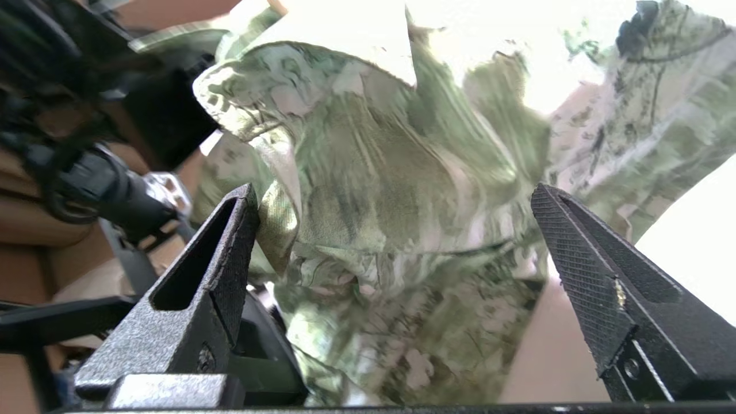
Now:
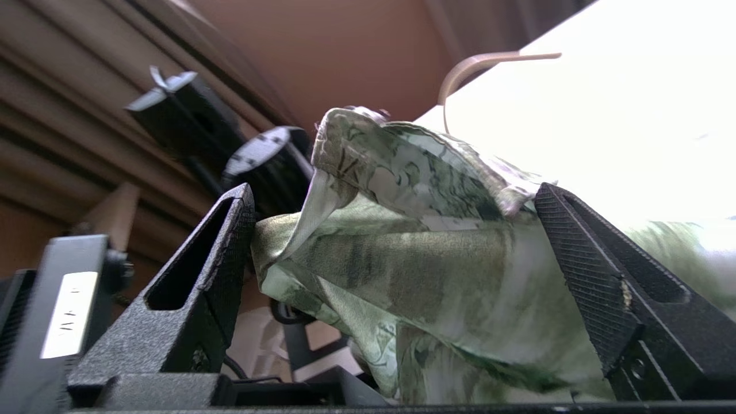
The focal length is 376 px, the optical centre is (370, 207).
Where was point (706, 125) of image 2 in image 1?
out of view
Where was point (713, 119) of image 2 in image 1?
out of view
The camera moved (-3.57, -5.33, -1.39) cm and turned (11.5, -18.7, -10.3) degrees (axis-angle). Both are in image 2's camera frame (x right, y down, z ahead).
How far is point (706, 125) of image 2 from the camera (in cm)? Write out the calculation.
Match in image 1: out of view, so can't triangulate
Depth by eye ≈ 52.1 cm
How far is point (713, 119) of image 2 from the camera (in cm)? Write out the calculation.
Match in image 1: out of view, so can't triangulate
Depth by eye ≈ 51.9 cm
